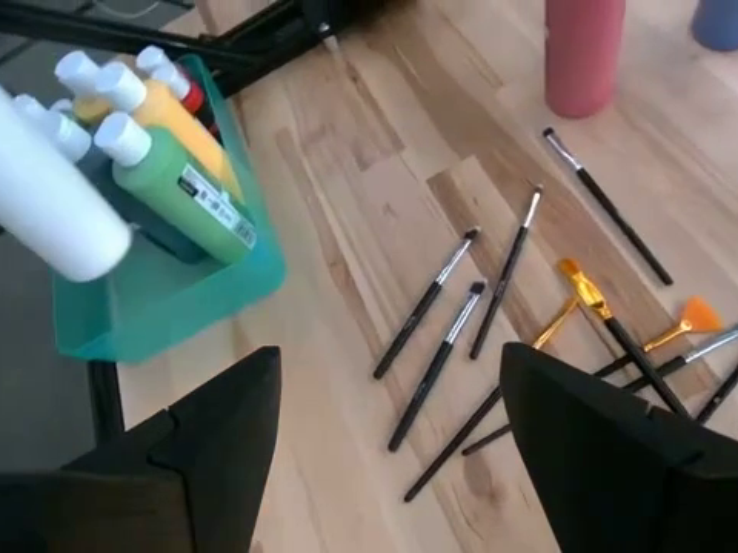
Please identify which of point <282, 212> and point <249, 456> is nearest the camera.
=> point <249, 456>
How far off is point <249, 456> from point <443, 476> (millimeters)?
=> 268
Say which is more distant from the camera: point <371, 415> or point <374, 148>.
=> point <374, 148>
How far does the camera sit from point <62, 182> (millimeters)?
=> 265
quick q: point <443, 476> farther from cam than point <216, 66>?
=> no
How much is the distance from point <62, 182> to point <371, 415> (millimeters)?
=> 242
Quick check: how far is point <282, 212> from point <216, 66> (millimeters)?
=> 186
